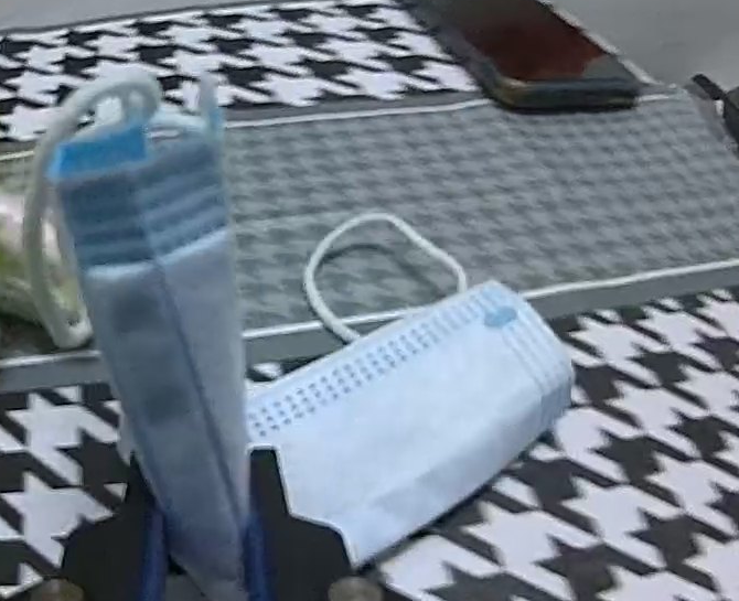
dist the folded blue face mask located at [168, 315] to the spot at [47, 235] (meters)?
about 0.086 m

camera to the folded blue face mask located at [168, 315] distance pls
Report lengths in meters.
about 0.078 m

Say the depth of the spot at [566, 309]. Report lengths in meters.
about 0.187 m

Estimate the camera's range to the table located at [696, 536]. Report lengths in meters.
about 0.139 m

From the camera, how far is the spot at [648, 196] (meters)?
about 0.232 m

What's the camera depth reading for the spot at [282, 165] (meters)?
about 0.224 m

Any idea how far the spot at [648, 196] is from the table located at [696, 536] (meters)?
about 0.132 m

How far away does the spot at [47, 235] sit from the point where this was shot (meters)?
about 0.145 m

